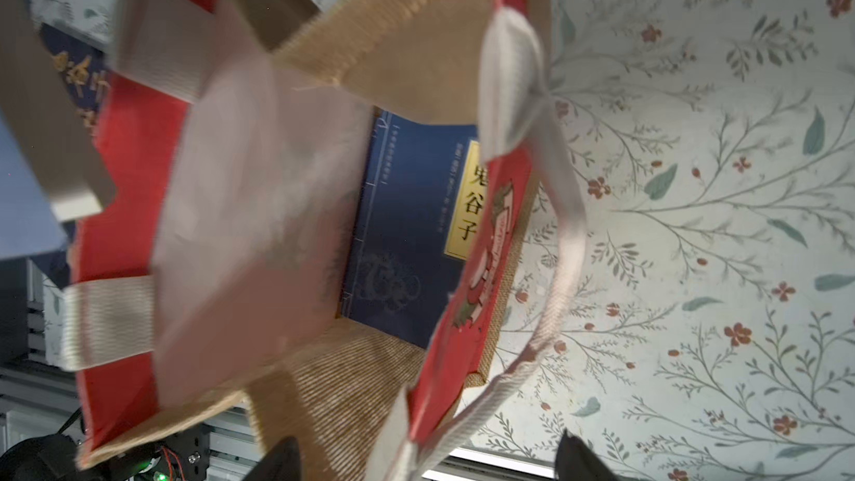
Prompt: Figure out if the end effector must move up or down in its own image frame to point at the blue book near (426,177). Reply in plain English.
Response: To point right at the blue book near (426,177), the image-frame shift for the gripper is up.

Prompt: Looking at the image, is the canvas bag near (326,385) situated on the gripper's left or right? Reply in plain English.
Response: Compared with the jaws, the canvas bag is off to the left.

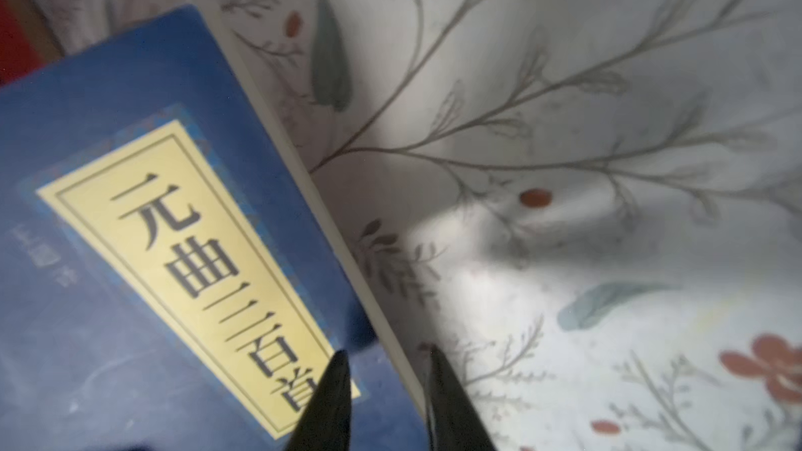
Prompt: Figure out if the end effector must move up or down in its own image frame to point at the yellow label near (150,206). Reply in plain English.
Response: To point right at the yellow label near (150,206), the image-frame shift for the gripper is up.

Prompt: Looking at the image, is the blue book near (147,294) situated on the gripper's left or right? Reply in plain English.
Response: Compared with the jaws, the blue book near (147,294) is off to the left.

